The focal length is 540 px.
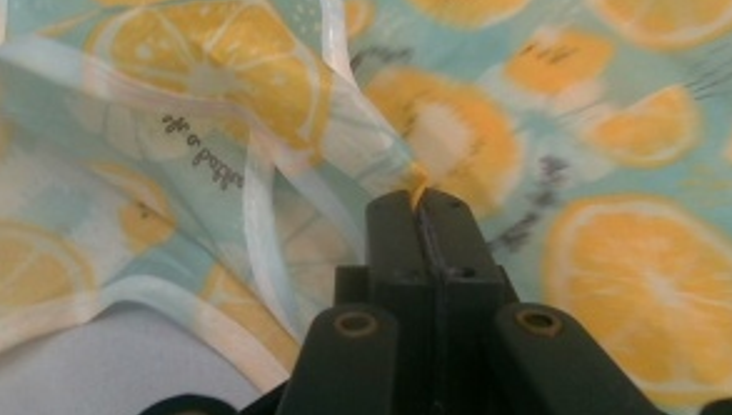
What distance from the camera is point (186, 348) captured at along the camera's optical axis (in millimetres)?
121

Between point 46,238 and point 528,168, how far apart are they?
0.390 feet

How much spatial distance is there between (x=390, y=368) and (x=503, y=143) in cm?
8.2

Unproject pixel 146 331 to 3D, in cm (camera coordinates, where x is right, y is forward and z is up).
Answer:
(-5.1, 12.6, -2.9)

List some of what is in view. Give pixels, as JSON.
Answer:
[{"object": "printed fabric", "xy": [213, 93]}]

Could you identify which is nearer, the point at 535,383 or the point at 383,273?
the point at 535,383

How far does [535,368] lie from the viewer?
63mm

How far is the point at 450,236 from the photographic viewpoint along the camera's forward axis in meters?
0.091

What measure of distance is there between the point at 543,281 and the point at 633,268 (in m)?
0.021

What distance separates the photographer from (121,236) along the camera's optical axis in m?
0.121

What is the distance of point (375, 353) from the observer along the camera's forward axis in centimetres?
6.6

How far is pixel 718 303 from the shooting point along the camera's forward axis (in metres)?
0.116

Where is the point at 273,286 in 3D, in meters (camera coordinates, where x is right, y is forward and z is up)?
(-0.017, 0.100, -0.014)

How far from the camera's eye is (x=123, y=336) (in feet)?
0.415

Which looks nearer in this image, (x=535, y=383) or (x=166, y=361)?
(x=535, y=383)

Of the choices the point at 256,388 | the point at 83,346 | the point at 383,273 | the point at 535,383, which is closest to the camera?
the point at 535,383

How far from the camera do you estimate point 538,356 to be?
0.216 feet

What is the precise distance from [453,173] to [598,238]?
3.6 cm
